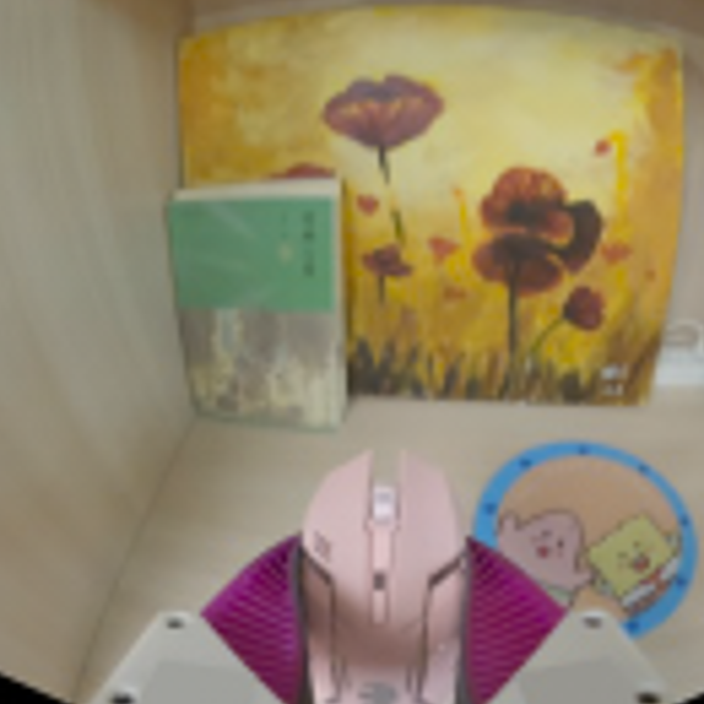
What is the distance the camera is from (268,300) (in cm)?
44.0

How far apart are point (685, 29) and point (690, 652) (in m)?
0.590

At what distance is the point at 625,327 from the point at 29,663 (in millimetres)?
608

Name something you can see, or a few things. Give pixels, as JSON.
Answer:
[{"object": "mouse", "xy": [381, 555]}]

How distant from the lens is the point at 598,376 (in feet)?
1.480

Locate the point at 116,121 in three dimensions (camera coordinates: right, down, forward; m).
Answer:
(-0.201, -0.194, 0.329)

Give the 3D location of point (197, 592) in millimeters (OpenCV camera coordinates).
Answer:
(-131, 200, 344)

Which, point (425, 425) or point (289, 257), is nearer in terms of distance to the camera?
point (289, 257)

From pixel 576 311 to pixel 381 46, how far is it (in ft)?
1.021

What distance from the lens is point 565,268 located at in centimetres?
41.1

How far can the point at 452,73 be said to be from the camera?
357mm

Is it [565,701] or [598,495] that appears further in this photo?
[598,495]

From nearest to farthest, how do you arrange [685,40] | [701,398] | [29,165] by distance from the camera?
[29,165] → [685,40] → [701,398]

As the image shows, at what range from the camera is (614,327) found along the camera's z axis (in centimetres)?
42.4

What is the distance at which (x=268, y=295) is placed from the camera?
43.8 cm

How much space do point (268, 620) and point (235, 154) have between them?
0.431 meters

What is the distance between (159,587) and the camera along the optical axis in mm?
347

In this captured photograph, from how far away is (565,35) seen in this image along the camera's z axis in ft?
1.035
